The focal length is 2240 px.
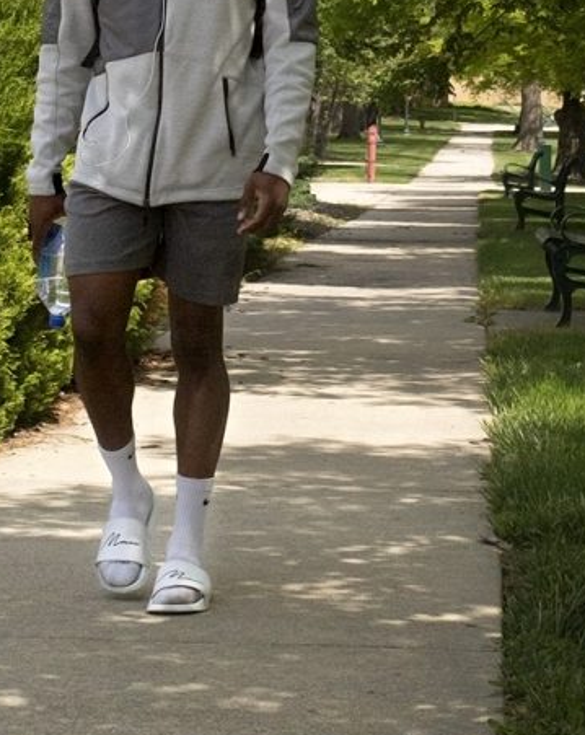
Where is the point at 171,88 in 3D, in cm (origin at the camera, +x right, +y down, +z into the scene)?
(-30, -70, 564)

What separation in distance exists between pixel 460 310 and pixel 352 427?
6519 millimetres

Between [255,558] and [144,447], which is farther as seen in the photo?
[144,447]

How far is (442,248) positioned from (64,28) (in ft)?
60.9

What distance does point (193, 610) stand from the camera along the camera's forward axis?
5932mm

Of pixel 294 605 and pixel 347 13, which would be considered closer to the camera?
pixel 294 605

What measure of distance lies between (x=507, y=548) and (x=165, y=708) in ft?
7.20

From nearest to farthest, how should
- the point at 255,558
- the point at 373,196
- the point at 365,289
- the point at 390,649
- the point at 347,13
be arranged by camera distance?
the point at 390,649 → the point at 255,558 → the point at 365,289 → the point at 347,13 → the point at 373,196

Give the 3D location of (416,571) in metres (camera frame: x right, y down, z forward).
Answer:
(0.36, 0.60, 6.60)

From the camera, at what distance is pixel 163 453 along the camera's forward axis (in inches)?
353

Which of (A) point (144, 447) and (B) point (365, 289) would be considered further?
(B) point (365, 289)

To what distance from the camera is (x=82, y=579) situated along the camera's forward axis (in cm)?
634

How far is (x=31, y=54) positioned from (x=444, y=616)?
13.9 feet

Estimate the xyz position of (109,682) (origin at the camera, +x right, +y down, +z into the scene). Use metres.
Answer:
(-0.42, 0.72, 5.19)

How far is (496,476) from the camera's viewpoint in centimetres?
801

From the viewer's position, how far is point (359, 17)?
25.8 m

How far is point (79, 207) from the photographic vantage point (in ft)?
19.1

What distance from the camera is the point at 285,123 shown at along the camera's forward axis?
5621 millimetres

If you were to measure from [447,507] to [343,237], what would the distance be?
18.7 metres

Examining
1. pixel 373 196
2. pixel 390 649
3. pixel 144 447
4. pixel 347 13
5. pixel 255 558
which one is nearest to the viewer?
pixel 390 649

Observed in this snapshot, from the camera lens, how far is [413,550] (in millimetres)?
6950

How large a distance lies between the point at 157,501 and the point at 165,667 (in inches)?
99.5

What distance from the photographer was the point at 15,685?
5.16 metres
